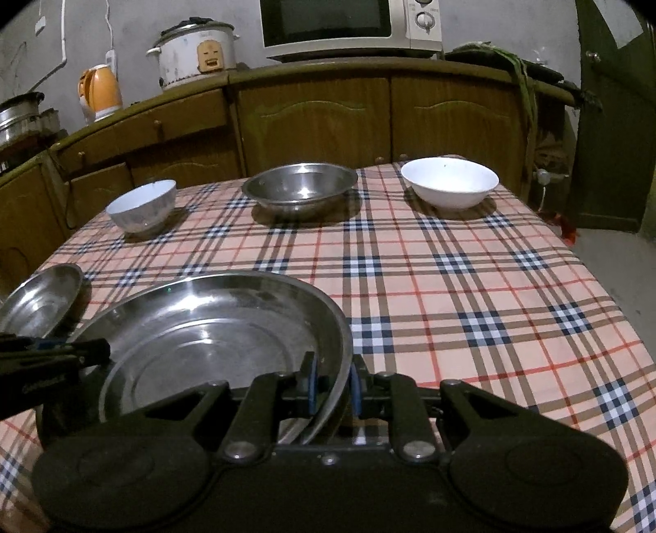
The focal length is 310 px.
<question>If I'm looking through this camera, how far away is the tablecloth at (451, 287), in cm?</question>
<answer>28</answer>
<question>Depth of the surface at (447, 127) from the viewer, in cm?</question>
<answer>62</answer>
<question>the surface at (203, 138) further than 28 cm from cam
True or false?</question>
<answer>true</answer>
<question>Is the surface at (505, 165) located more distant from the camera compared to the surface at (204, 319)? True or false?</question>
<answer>true</answer>
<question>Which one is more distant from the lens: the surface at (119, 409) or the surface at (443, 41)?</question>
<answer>surface at (443, 41)</answer>
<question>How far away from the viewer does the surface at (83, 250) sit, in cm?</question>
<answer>43</answer>
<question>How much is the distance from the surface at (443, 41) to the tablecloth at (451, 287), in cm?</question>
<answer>111</answer>
